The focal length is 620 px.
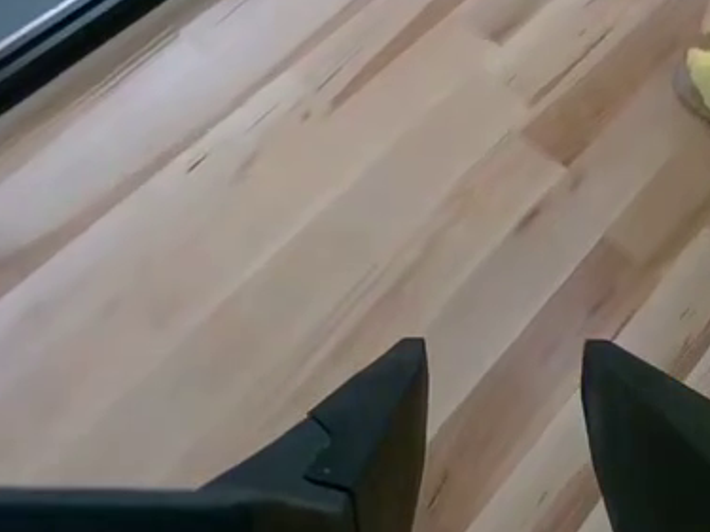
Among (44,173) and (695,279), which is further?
(44,173)

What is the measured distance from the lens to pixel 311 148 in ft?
1.276

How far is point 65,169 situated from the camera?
39.3 cm

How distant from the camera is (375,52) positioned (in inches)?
16.21

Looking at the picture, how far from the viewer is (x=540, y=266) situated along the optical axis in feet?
1.158

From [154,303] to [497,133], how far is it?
0.748 feet

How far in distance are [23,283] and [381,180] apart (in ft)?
0.676

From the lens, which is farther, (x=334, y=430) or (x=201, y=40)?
(x=201, y=40)

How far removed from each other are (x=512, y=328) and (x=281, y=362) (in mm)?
129

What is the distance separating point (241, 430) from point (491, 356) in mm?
139

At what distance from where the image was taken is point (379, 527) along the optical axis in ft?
0.220

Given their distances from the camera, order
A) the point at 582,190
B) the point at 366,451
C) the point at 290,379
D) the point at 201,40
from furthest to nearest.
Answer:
the point at 201,40, the point at 582,190, the point at 290,379, the point at 366,451

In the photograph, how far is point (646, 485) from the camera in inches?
2.94

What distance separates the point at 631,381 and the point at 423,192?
300 millimetres

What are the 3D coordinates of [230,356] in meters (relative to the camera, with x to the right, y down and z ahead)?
(-0.066, 0.049, 0.347)

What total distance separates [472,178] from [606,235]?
0.090m

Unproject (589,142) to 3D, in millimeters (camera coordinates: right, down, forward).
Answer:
(152, -80, 380)

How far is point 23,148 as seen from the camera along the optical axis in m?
0.399

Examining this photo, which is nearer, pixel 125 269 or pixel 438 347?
pixel 438 347

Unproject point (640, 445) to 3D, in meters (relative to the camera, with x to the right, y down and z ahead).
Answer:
(0.038, 0.024, 0.076)

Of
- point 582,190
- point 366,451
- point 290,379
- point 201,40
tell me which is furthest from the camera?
point 201,40

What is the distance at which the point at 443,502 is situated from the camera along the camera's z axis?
12.32 inches

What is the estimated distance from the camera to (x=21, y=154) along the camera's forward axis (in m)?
0.398
